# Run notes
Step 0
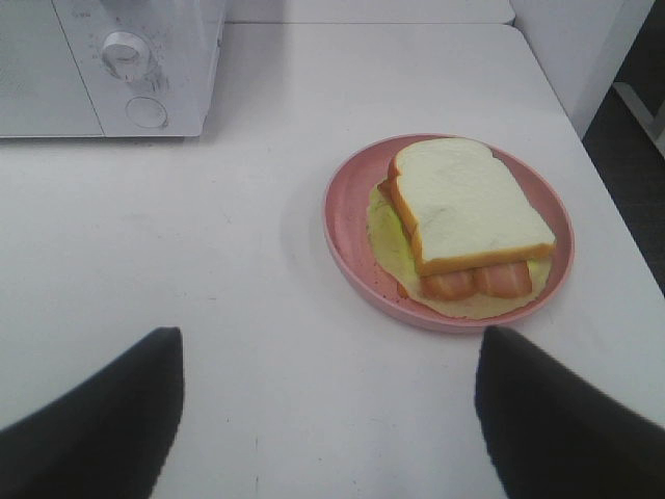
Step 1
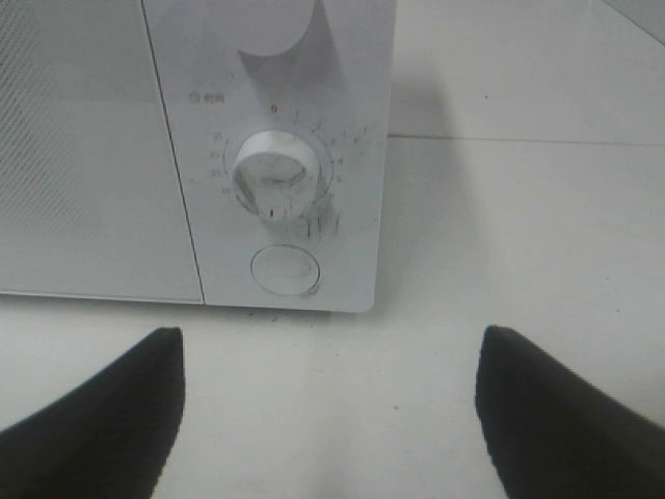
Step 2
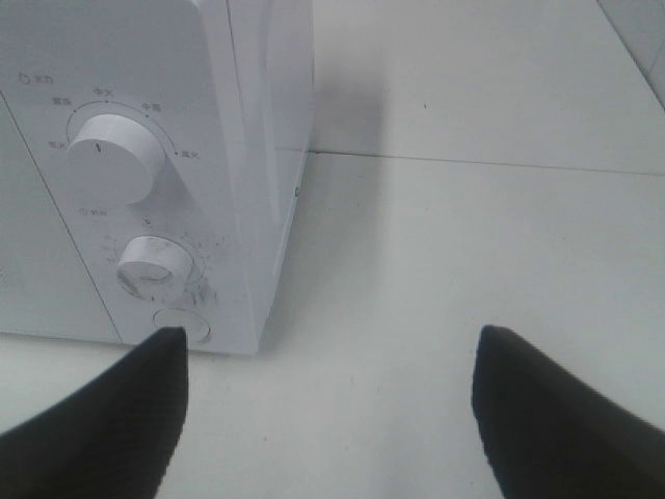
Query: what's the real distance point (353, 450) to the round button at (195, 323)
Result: Approximately 12.6 cm
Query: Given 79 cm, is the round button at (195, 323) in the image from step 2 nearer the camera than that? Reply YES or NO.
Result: YES
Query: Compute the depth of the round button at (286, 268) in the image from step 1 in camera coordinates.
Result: Approximately 26.6 cm
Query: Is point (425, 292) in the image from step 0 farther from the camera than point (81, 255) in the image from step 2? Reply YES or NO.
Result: YES
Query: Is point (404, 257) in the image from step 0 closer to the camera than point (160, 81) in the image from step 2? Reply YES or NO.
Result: NO
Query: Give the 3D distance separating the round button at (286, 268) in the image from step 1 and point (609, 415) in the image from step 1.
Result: Approximately 19.6 cm
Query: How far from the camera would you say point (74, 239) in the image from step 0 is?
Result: Approximately 44.4 cm
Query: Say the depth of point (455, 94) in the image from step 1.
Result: Approximately 58.0 cm
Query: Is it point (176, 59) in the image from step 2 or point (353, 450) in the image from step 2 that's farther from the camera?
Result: Point (353, 450) in the image from step 2
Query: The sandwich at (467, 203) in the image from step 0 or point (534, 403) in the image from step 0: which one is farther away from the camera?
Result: The sandwich at (467, 203) in the image from step 0
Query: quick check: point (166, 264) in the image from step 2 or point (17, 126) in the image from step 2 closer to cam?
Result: Point (17, 126) in the image from step 2
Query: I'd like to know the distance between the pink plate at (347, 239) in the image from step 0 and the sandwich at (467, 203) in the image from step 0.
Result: Approximately 10.1 cm
